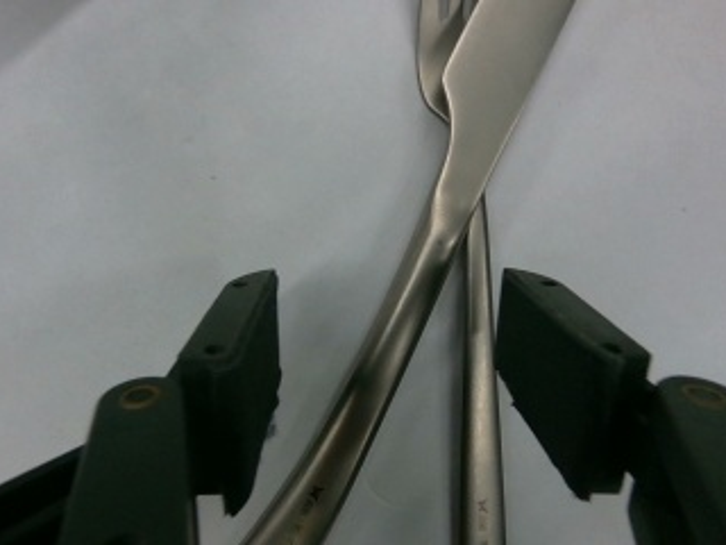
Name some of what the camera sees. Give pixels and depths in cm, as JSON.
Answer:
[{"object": "knife handle", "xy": [384, 375], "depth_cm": 12.5}, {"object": "fork handle", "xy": [477, 421], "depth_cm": 12.7}]

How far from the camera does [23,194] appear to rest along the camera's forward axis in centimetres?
11.7

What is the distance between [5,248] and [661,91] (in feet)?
0.558

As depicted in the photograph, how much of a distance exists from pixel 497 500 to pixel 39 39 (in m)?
0.162

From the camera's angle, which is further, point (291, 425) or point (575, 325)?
point (291, 425)

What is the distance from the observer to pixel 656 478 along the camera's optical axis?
0.064m

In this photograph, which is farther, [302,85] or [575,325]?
[302,85]

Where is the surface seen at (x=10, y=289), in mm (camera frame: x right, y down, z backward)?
(-87, 4, -118)

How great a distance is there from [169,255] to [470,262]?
0.248ft

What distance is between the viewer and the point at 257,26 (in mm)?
120

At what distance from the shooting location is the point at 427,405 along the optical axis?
0.127 metres

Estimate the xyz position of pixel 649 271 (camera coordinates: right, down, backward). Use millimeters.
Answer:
(75, 0, -131)

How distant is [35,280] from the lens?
118 mm

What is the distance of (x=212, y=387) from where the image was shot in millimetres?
65

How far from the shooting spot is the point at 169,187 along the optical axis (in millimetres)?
120

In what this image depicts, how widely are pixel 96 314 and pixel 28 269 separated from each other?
0.065 feet

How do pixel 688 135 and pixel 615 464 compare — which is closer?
pixel 615 464

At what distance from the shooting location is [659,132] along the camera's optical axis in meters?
0.129
